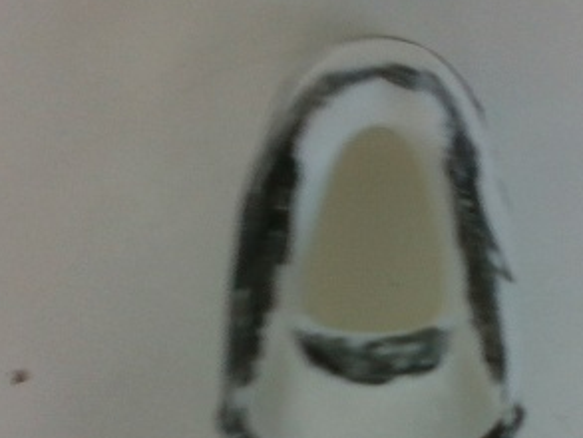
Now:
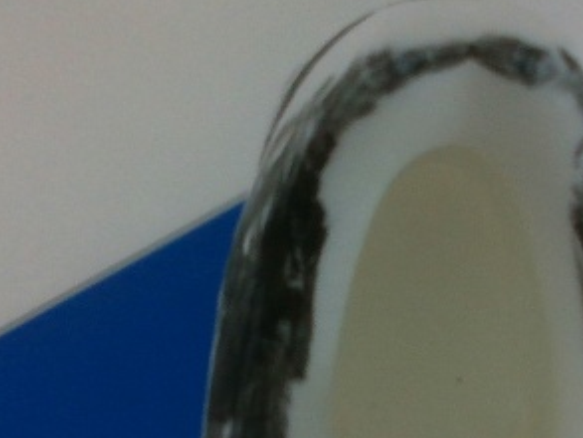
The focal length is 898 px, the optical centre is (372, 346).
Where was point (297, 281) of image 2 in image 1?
moved
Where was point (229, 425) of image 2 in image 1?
moved
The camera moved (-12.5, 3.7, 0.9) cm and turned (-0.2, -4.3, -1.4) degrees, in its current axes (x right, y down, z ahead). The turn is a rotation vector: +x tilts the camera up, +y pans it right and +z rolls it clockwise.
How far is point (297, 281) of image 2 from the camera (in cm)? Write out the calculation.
Same point in image 1: it moved, so can't triangulate
Depth by eye ≈ 18.4 cm
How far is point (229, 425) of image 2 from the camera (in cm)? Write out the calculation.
Same point in image 1: it moved, so can't triangulate
Depth by eye ≈ 18.0 cm
